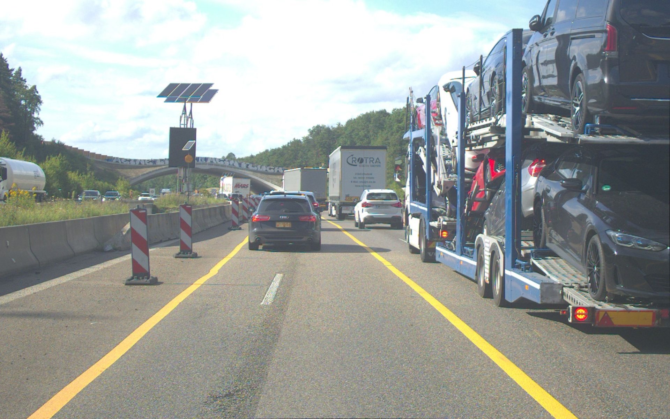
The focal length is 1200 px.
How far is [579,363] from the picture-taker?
10629 millimetres

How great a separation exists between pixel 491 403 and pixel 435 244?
56.3 feet

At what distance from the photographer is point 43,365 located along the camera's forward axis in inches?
410

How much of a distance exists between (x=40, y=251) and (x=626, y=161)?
1445 centimetres

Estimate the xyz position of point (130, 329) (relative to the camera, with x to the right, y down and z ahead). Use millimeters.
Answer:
(-2214, 1349, 13083)

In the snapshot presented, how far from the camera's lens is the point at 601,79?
1222cm

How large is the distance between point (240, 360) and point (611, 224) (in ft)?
12.7

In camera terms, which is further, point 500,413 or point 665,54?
point 665,54

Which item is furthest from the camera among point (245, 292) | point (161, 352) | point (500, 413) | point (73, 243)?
point (73, 243)

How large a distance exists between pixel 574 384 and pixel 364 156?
55498 millimetres

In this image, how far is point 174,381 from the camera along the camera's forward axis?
9565mm

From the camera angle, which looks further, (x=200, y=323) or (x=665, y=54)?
(x=200, y=323)

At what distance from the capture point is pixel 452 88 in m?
25.3

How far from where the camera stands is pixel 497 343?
39.3 feet

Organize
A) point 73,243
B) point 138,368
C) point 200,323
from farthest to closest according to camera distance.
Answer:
1. point 73,243
2. point 200,323
3. point 138,368

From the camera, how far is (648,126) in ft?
42.4

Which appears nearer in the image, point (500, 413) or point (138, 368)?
point (500, 413)

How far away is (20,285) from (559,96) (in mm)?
9112

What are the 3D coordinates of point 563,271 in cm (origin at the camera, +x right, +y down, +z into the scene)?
(262, 75, 1362)

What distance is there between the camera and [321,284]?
19632mm

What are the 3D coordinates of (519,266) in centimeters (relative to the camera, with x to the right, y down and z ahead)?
(233, 76, 1493)

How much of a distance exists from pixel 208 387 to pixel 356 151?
55798 mm

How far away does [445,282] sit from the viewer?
65.8 feet
